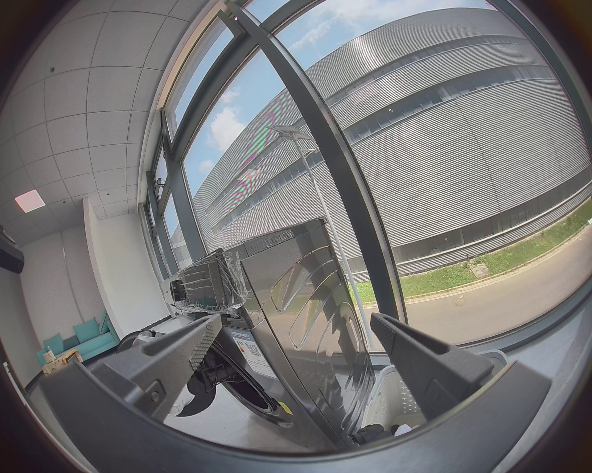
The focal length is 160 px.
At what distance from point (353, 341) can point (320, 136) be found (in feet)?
2.181

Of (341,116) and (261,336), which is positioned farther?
(341,116)

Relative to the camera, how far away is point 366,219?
44.6 centimetres

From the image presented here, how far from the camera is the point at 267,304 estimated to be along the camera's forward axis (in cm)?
23.9

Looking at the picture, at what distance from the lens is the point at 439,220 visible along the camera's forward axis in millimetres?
429

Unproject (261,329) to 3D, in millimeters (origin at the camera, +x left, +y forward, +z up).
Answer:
(53, 217, -141)

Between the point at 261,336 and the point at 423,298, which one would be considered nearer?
the point at 261,336

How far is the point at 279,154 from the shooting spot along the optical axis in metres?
0.665

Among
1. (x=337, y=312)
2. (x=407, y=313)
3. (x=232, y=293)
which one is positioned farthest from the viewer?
(x=407, y=313)

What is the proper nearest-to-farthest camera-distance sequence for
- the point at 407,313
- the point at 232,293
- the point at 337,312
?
the point at 232,293, the point at 337,312, the point at 407,313

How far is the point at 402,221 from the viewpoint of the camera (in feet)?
1.640

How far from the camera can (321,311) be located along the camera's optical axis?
34.4 cm

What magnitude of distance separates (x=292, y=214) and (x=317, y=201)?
13.2 centimetres

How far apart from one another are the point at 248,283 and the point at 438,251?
619 millimetres

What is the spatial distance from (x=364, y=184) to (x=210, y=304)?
0.567 meters

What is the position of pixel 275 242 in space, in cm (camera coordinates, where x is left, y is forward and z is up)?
(3.8, 28.6, -1.3)

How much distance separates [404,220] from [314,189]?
357 millimetres

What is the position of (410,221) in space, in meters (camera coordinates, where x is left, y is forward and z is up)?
(-0.396, 0.486, 0.047)

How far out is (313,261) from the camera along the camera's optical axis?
1.197 ft

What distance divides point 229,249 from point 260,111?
0.779 m

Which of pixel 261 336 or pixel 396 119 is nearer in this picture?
pixel 261 336

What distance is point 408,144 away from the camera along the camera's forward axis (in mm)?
430

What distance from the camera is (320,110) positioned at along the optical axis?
1.482 ft
